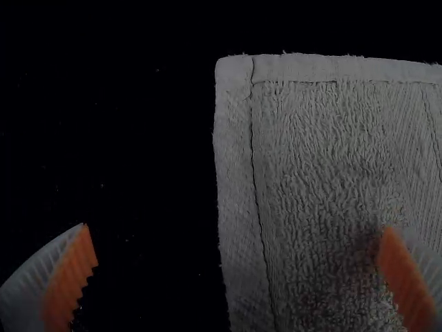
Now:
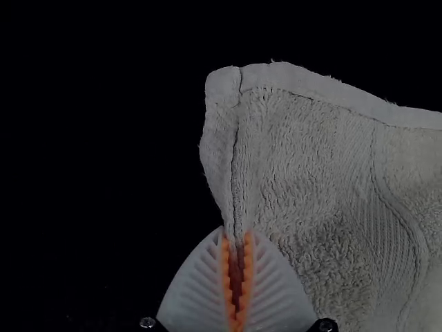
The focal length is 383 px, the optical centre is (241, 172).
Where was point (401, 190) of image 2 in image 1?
out of view
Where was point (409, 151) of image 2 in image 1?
out of view
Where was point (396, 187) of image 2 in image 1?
out of view
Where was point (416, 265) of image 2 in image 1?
out of view
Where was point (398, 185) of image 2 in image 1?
out of view
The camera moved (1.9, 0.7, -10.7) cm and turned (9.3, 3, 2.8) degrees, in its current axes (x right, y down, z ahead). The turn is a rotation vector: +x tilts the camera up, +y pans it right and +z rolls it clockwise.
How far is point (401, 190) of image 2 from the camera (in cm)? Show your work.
In image 1: out of view, so can't triangulate
Depth by eye ≈ 17.5 cm
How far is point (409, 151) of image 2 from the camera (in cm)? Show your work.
In image 1: out of view, so can't triangulate
Depth by eye ≈ 18.3 cm
